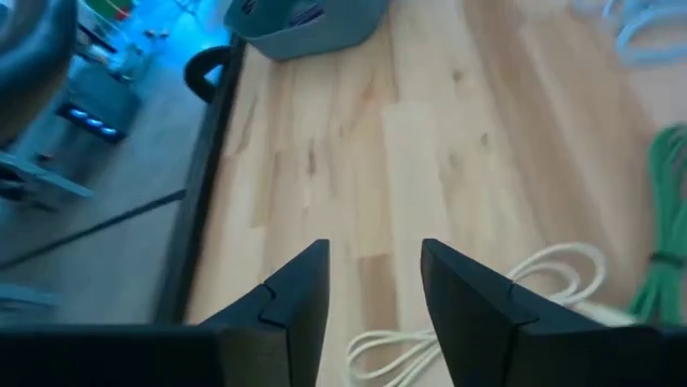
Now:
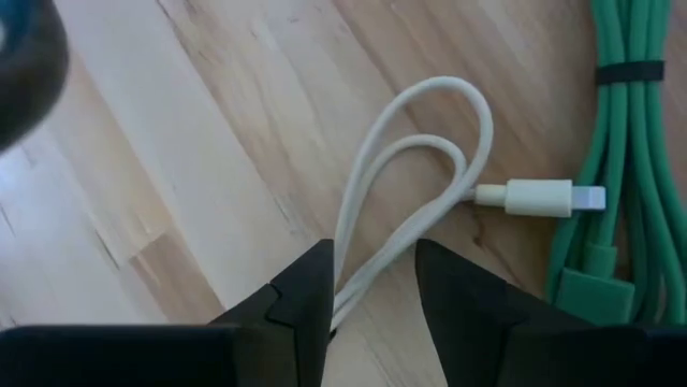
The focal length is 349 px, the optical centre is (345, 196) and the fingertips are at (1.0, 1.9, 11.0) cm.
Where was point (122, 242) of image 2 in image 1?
[359, 249]
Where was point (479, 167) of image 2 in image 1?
[585, 292]
